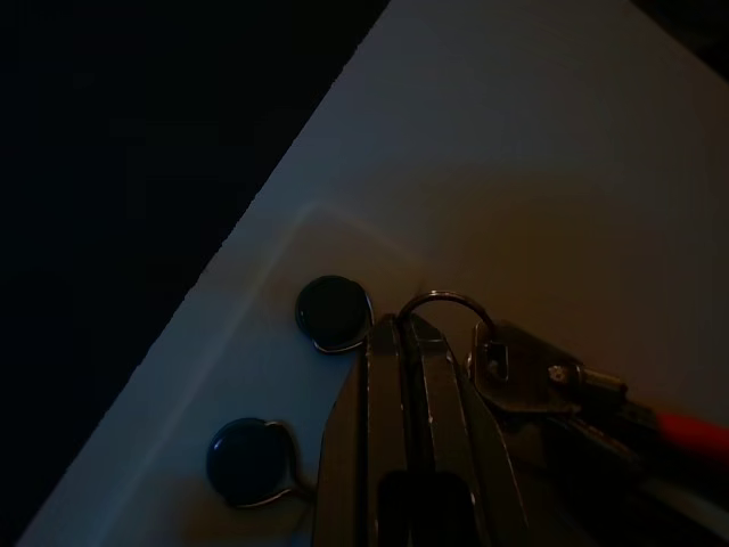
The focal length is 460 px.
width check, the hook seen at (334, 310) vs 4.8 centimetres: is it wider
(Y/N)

N

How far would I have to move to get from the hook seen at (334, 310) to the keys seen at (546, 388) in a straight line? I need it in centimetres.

It comes to 5 centimetres.

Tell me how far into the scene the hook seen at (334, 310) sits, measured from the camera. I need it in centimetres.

Somewhere near 12 centimetres.

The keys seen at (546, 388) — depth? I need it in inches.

Looks like 4 inches.

